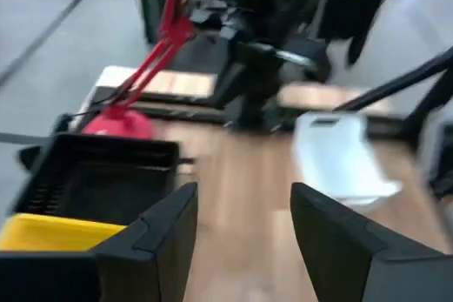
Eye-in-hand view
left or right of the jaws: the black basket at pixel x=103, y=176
Left.
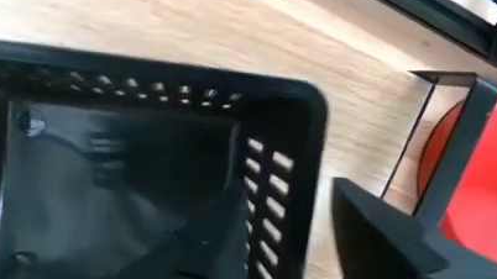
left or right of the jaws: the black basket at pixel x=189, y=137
Left.
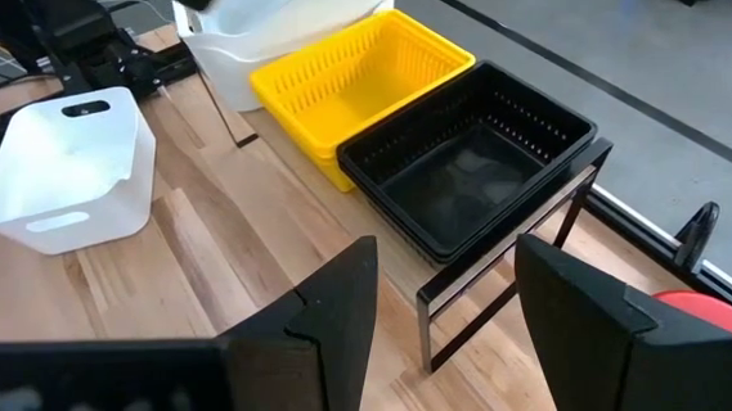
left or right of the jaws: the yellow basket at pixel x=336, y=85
Left.
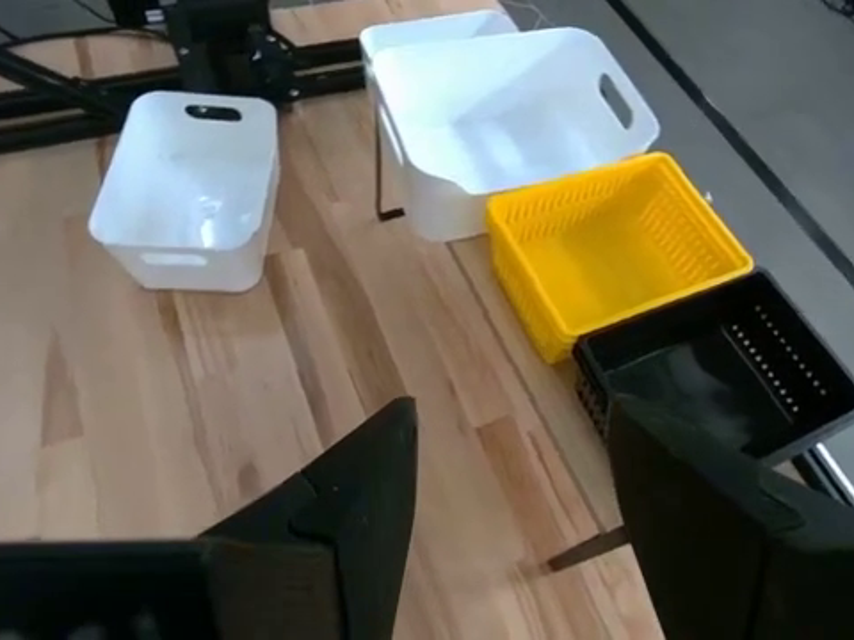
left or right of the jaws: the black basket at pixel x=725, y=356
Right.
